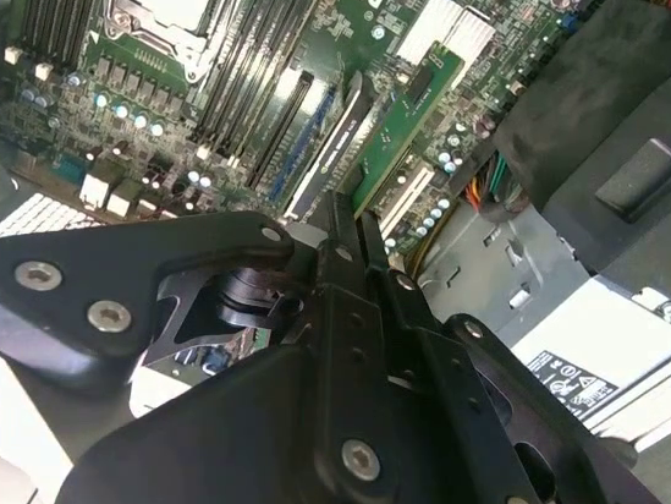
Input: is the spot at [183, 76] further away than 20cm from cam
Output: Yes.
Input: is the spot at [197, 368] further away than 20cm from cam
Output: Yes.
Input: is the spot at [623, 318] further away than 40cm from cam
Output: No.
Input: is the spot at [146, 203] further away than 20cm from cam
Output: Yes.
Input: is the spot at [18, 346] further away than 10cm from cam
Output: No.
